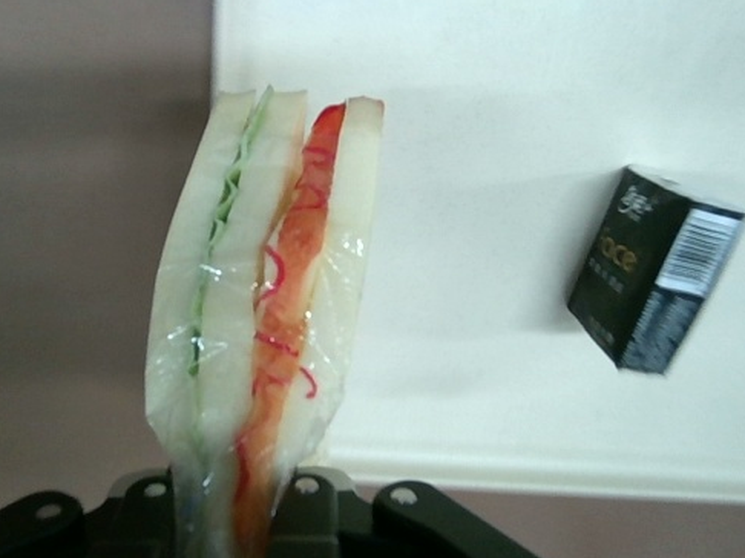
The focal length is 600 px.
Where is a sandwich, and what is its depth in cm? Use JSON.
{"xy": [259, 304], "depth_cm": 12.1}
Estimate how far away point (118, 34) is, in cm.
24.4
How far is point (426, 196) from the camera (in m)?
0.266
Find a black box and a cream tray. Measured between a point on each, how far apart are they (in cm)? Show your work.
Black box: pixel (653, 269), depth: about 22.6 cm
Cream tray: pixel (514, 43), depth: about 24.4 cm
Offset across the image: about 10.3 cm
Depth offset = 24.4 - 22.6 = 1.8 cm
Straight-line distance = sqrt(offset across the image^2 + depth offset^2) = sqrt(10.3^2 + 1.8^2) = 10.5 cm
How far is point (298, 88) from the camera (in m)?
0.249
